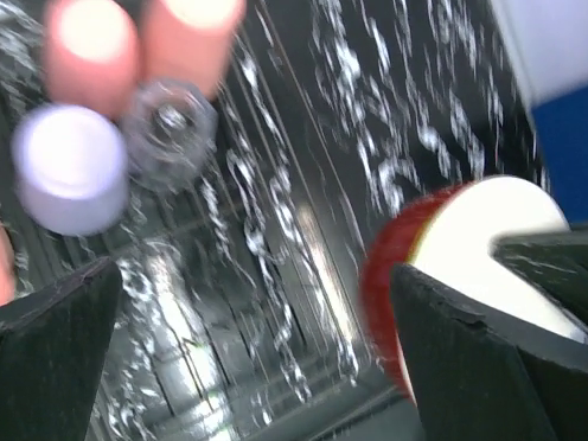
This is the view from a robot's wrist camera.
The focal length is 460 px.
Say the depth of the spot at pixel (557, 30). Measure in cm. Round it.
68 centimeters
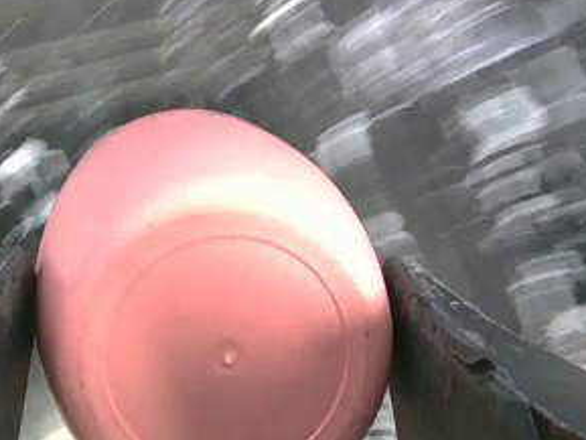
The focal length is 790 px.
Say the depth of the spot at pixel (552, 392). Measure in cm. Round it.
9 centimeters
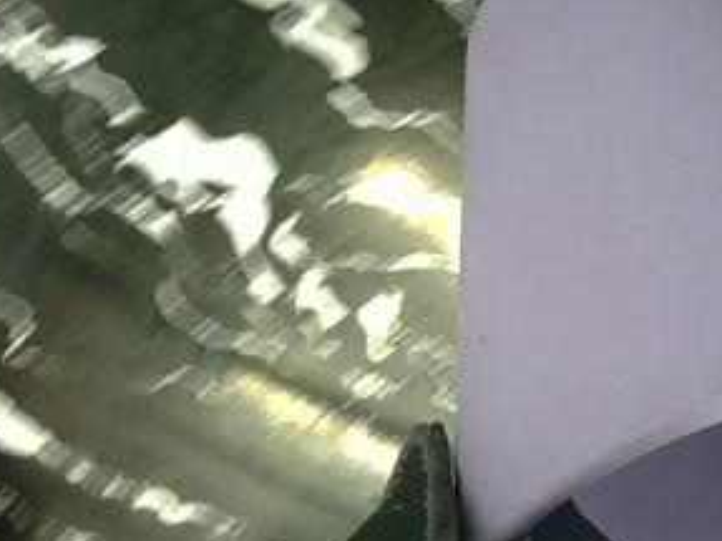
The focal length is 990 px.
Say the depth of the spot at pixel (660, 283). Measure in cm. Round it.
10 centimeters
